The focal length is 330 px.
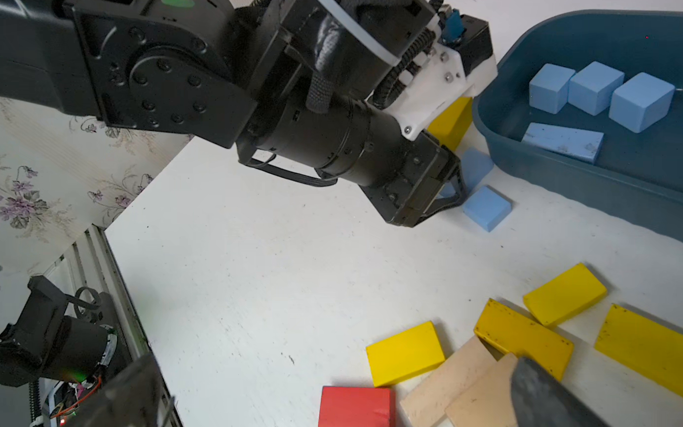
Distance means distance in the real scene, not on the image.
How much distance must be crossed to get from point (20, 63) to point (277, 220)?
313mm

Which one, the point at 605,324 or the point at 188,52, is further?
the point at 605,324

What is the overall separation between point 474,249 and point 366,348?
0.420 ft

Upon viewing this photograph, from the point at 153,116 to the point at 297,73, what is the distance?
7.6cm

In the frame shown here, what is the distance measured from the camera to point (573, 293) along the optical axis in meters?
0.252

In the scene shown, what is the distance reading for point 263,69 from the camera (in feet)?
0.538

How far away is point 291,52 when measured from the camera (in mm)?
163

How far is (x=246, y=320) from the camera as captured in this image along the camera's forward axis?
1.249ft

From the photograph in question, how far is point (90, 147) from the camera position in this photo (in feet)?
2.000

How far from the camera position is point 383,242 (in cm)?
35.6

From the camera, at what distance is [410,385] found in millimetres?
279

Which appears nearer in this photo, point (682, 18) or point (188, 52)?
point (188, 52)

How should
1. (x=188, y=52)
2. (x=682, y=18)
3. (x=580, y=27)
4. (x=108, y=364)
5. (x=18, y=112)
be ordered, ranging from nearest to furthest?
(x=188, y=52), (x=682, y=18), (x=580, y=27), (x=108, y=364), (x=18, y=112)

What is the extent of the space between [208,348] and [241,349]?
0.047 m

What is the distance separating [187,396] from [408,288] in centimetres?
25.9

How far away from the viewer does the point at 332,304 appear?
13.58 inches

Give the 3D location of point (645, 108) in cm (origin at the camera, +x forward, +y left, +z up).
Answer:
(28.1, -26.0, 8.4)

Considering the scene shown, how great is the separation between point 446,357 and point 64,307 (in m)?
0.422

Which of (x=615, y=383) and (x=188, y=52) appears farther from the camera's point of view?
(x=615, y=383)

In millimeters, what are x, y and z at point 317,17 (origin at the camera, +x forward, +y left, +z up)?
(157, 12, 90)

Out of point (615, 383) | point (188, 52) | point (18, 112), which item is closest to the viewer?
point (188, 52)

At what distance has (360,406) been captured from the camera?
0.896ft

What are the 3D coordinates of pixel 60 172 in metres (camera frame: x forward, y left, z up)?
(0.595, 0.511, 0.071)
